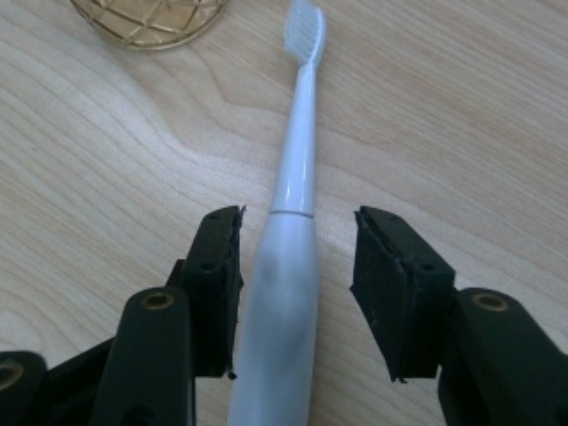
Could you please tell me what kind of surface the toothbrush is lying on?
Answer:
A light wood-grain surface.
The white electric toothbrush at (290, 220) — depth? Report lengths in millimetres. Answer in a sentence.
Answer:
The white electric toothbrush at (290, 220) sits about 130 millimetres away.
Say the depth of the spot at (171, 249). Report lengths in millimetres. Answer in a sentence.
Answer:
The depth is 144 millimetres.
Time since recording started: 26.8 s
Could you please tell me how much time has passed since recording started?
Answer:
26.8 s
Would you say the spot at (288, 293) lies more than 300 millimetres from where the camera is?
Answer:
No
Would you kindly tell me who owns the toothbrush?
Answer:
Sorry, the photo can't show that.
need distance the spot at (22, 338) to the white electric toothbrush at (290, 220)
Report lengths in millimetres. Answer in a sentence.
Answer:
It's about 110 millimetres.
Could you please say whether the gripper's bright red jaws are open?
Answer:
They are open, but black, not red.
